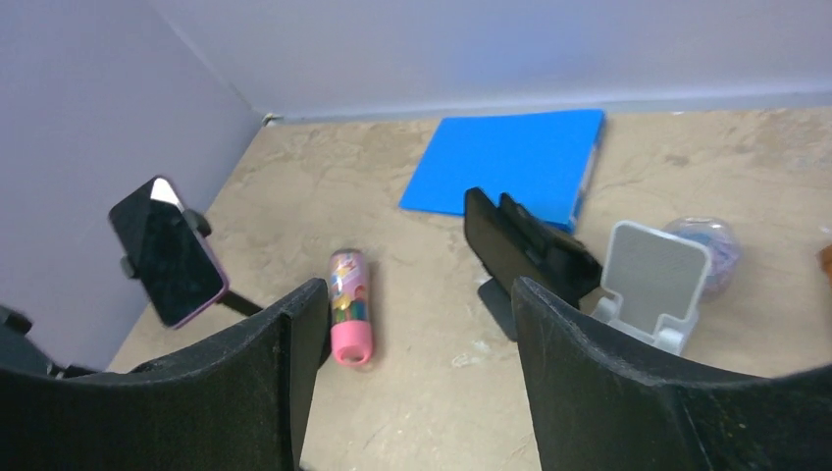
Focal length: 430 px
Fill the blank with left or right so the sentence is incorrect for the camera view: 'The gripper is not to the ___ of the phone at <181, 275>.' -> right
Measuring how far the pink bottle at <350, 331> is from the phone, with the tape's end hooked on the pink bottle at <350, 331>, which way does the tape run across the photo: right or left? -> left
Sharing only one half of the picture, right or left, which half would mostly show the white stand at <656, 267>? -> right
